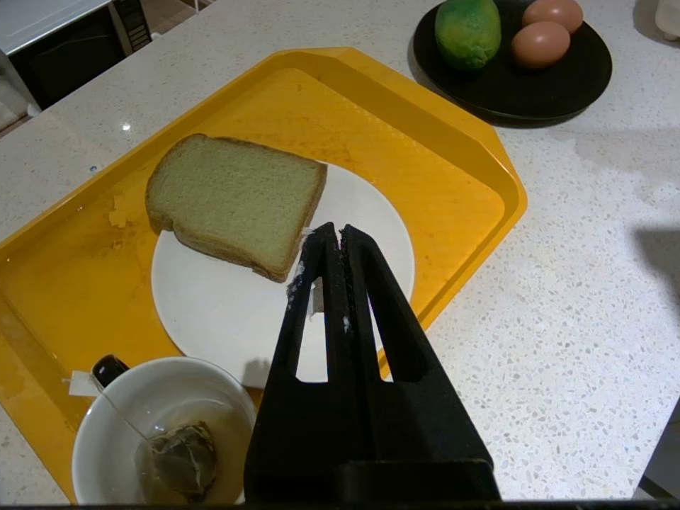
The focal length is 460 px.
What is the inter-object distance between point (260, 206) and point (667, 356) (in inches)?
13.18

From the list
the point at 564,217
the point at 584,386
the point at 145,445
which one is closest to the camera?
the point at 145,445

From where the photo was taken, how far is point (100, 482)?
8.56 inches

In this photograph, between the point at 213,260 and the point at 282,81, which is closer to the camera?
the point at 213,260

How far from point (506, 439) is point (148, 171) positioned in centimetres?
37.1

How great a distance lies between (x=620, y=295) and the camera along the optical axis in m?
0.39

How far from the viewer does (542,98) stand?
1.585ft

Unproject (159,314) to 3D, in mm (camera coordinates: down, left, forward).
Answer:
(45, 137, 330)

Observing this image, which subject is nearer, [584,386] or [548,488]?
[548,488]

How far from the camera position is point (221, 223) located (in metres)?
0.36

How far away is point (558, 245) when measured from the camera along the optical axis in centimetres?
40.9

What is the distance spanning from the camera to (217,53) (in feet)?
1.66

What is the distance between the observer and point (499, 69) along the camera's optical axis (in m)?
0.50

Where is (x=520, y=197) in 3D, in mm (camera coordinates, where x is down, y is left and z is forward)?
(-50, -156, 414)

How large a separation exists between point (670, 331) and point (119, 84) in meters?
0.56

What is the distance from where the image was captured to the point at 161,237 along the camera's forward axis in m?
0.36

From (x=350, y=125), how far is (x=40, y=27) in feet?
4.90
